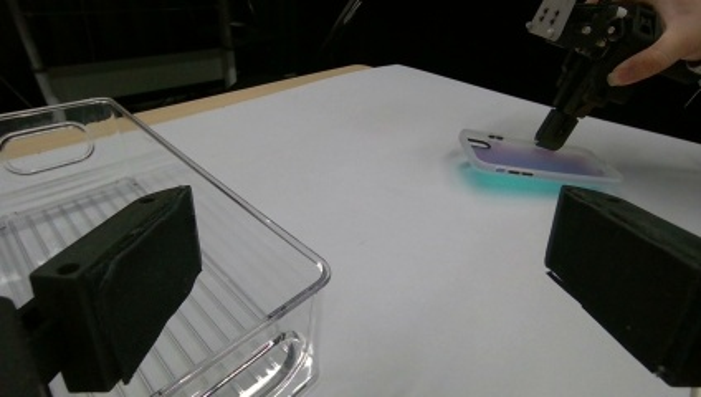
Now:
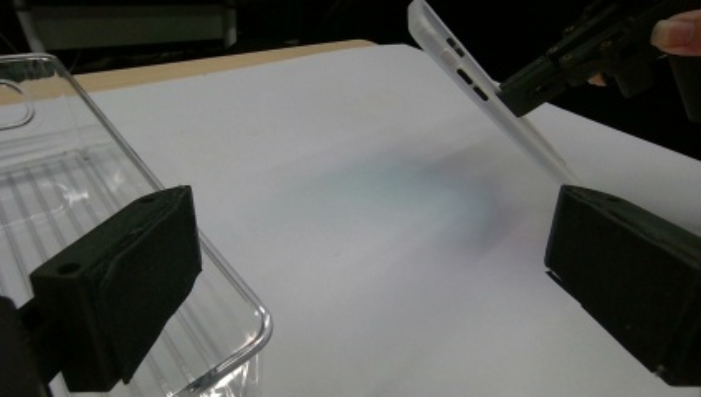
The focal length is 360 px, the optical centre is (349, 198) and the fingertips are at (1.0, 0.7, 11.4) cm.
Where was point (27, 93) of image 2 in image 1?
[89, 132]
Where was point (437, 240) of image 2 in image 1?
[451, 228]
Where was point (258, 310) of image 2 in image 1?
[317, 263]
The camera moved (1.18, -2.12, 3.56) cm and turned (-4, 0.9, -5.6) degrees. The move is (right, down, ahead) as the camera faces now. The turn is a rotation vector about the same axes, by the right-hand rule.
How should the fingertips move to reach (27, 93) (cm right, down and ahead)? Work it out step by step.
Same point in image 1: (89, 132)
Lens distortion: small
Corrected for the turn = (89, 132) rotated by (4, -0.9, 5.6) degrees = (85, 78)
Parallax in x = 85 - 27 = 58 px
Pixels from centre = 85 - 349 = -264 px
Depth = (focal length × move right - pixels from centre × move ahead) / parallax = (360 × 1.18 - (-264) × 3.56) / 58 = (424.8 - (-939.84)) / 58 = 1364.64 / 58 = 23.5 cm
Right of the camera ≈ -21.3 cm
Down from the camera ≈ -6.9 cm
Offset = (right, down, depth) - fingertips = (-21.3, -6.9, 23.5) - (1.0, 0.7, 11.4) = (-22.3, -7.6, 12.1) cm
If I closed now, would that point be between the fingertips? no
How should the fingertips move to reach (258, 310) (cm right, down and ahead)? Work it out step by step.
Same point in image 1: (317, 263)
Lens distortion: small
Corrected for the turn = (317, 263) rotated by (4, -0.9, 5.6) degrees = (307, 234)
Parallax in y = 234 - 310 = -76 px
Pixels from centre = 234 - 198 = 36 px
Depth = (focal length × move down - pixels from centre × move ahead) / parallax = (360 × (-2.12) - 36 × 3.56) / (-76) = (-763.2 - 128.16) / (-76) = -891.36 / (-76) = 11.7 cm
Right of the camera = (x - centre x) × depth / focal length = (258 - 349) × 11.7 / 360 = -3.0 cm
Down from the camera = (y - centre y) × depth / focal length = (310 - 198) × 11.7 / 360 = 3.6 cm
Offset = (right, down, depth) - fingertips = (-3.0, 3.6, 11.7) - (1.0, 0.7, 11.4) = (-4.0, 2.9, 0.3) cm
If I closed now, would that point be between the fingertips? no
